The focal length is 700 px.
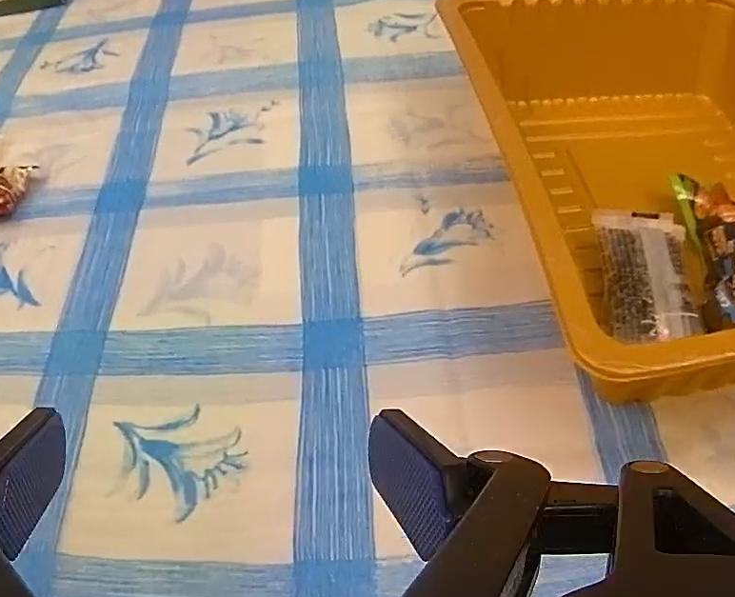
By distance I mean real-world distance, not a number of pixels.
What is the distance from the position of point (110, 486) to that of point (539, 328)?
192 millimetres

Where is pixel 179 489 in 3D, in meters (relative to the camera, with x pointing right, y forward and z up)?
(-0.070, 0.262, -0.075)

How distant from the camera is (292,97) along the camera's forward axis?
0.442 m

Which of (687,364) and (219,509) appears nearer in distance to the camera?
(687,364)

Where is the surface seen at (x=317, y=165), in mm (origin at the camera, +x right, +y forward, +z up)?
(-27, 396, 74)

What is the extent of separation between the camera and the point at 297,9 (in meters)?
0.523

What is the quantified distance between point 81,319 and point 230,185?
0.115 metres

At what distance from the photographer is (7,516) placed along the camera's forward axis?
89 millimetres

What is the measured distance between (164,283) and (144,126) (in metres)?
0.144

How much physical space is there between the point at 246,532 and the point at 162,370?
0.289 feet

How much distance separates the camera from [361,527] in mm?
252

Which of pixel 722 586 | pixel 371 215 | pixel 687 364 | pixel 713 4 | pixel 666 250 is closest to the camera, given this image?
pixel 722 586

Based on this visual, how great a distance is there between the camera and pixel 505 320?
12.41 inches

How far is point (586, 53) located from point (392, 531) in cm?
31.1

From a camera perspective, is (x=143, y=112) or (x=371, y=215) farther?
(x=143, y=112)

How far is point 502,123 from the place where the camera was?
30.7 centimetres

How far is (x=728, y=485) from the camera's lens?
25.3cm

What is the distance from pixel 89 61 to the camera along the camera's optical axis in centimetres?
48.8

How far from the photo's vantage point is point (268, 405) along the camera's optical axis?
28.9cm

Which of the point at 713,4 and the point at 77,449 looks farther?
the point at 713,4

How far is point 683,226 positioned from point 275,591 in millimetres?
261

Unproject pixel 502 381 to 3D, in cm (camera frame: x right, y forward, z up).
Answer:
(5.7, 29.3, -3.4)

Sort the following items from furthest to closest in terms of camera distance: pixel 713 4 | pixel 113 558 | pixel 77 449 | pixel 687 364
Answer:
pixel 713 4 > pixel 77 449 > pixel 113 558 > pixel 687 364
